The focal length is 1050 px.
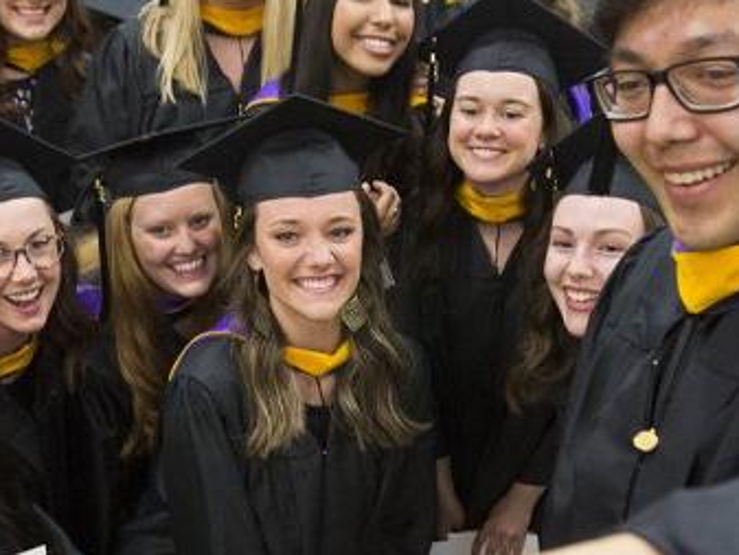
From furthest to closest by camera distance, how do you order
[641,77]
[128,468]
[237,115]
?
[237,115], [128,468], [641,77]

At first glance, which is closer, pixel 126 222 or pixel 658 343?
pixel 658 343

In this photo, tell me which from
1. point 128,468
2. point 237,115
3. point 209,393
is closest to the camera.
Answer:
point 209,393

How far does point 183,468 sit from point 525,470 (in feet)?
3.43

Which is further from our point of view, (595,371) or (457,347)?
(457,347)

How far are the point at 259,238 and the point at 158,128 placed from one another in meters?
1.02

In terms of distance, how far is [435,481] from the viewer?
100 inches

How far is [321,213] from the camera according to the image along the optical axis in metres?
2.29

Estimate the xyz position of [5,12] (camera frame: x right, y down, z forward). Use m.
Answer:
(-1.17, -0.85, 3.36)

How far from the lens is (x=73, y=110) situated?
351cm

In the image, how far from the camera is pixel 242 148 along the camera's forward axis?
7.72 ft

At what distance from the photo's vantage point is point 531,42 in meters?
2.82

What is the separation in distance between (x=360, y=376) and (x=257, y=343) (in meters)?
0.24

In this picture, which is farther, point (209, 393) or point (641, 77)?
point (209, 393)

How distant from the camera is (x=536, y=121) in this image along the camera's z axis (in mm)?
2733

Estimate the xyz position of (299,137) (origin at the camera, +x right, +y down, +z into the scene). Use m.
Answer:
(-0.16, -0.31, 2.38)

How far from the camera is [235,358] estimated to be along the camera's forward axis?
2250 millimetres

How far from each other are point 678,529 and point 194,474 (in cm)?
170

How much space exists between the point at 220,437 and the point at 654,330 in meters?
1.13

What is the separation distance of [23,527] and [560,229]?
135 cm

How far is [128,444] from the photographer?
265cm

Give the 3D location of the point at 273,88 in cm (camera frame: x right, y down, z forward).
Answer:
(-31, -58, 330)

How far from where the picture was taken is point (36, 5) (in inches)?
132
